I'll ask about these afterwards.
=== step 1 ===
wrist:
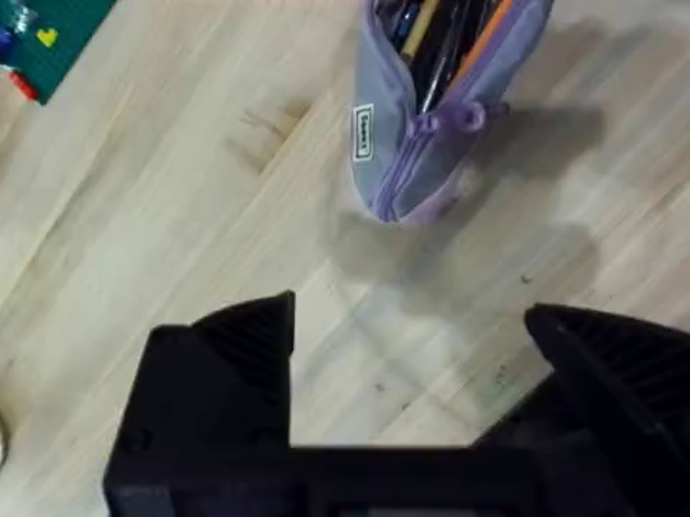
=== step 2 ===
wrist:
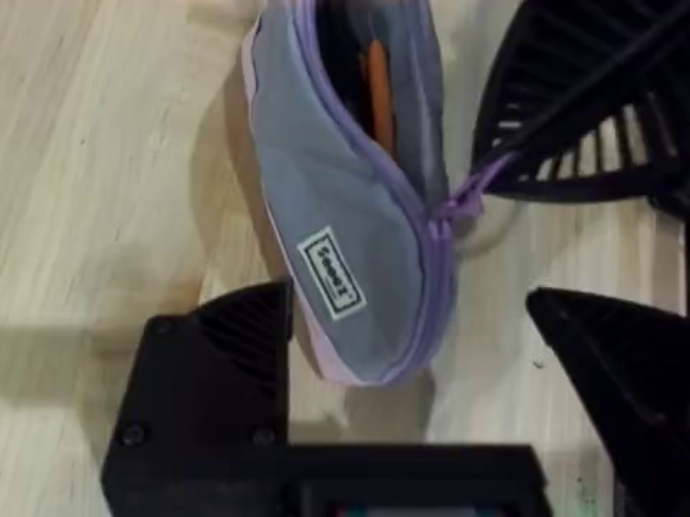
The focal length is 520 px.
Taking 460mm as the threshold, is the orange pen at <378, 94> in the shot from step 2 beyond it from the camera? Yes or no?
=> No.
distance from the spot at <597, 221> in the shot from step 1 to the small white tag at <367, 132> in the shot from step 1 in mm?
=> 188mm.
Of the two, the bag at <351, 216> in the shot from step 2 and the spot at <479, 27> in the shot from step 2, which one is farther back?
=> The spot at <479, 27> in the shot from step 2.
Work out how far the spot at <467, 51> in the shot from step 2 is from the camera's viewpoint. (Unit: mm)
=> 406mm.
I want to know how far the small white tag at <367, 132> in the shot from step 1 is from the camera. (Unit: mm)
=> 379mm.
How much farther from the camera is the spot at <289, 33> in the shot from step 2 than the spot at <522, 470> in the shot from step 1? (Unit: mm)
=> 123mm.
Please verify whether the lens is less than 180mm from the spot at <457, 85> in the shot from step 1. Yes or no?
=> No.
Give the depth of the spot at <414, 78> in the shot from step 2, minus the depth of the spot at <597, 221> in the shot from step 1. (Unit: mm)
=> -174mm.
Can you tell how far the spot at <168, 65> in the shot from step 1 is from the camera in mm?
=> 451mm.
